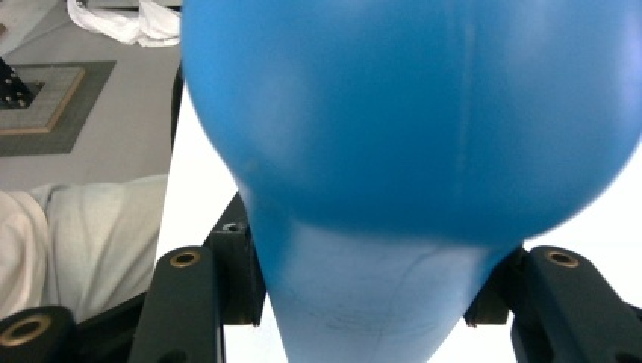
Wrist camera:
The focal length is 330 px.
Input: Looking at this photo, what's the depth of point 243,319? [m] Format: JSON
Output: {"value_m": 0.079}
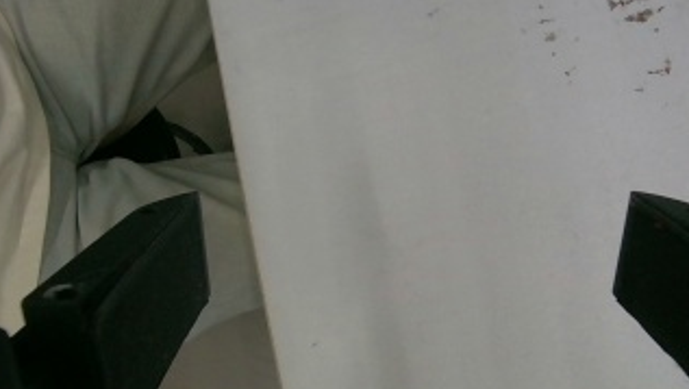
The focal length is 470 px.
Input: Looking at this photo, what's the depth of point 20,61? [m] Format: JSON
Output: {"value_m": 0.379}
